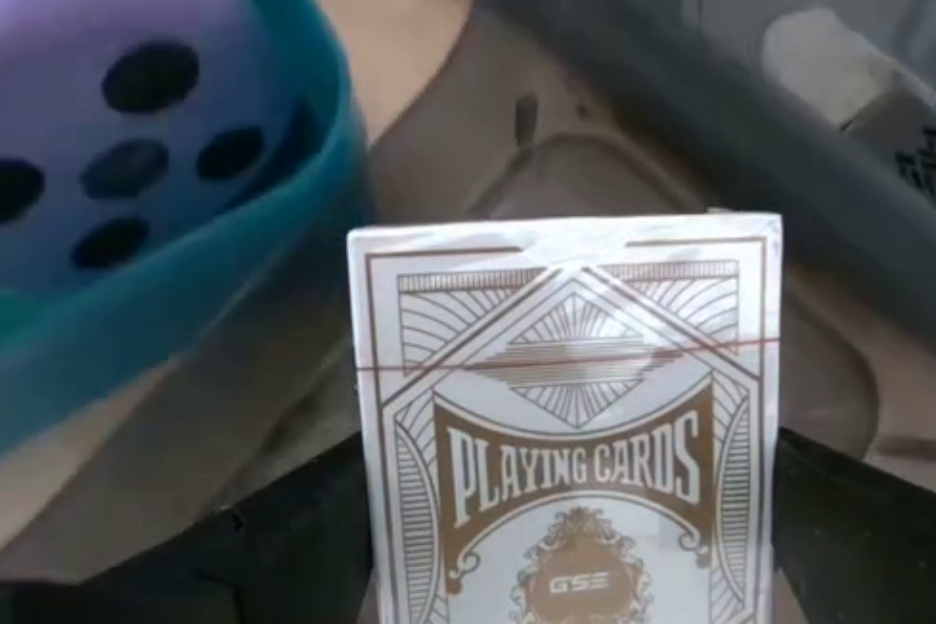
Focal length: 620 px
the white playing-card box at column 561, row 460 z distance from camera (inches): 3.7
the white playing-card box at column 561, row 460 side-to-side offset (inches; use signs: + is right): -0.1
